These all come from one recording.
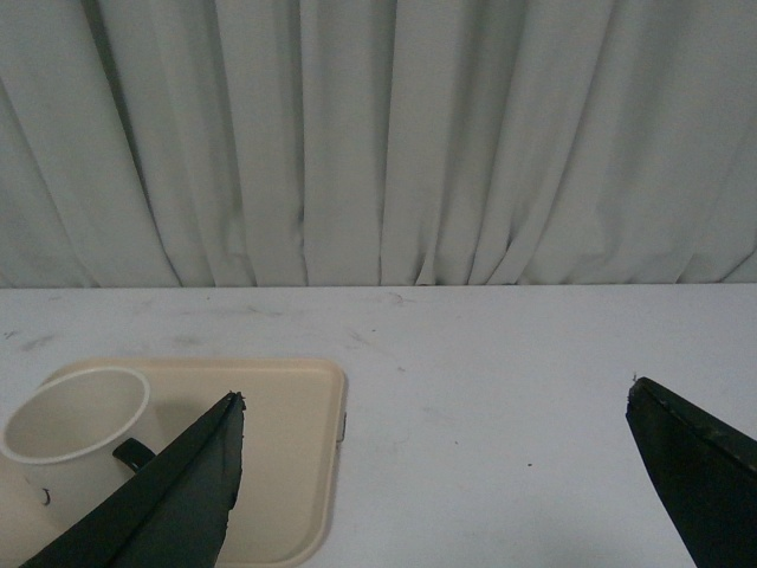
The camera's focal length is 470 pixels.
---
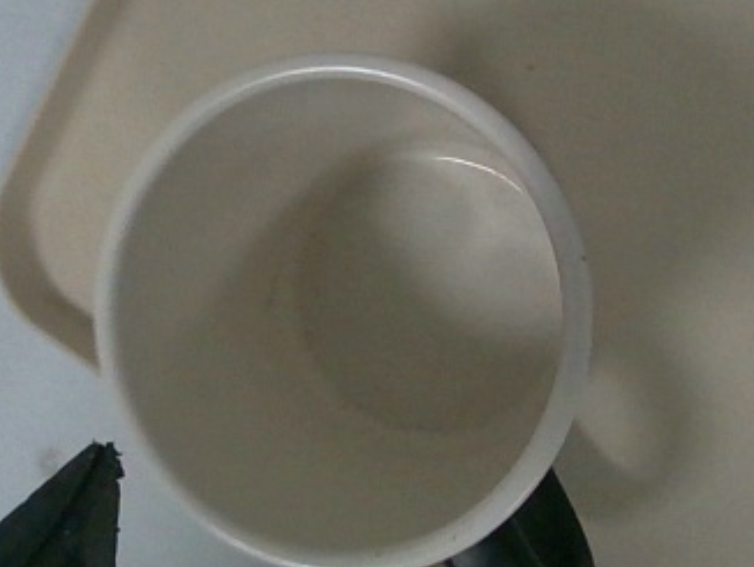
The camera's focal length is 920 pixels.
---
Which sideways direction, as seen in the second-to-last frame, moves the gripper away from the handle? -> right
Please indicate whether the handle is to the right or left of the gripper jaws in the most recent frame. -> right
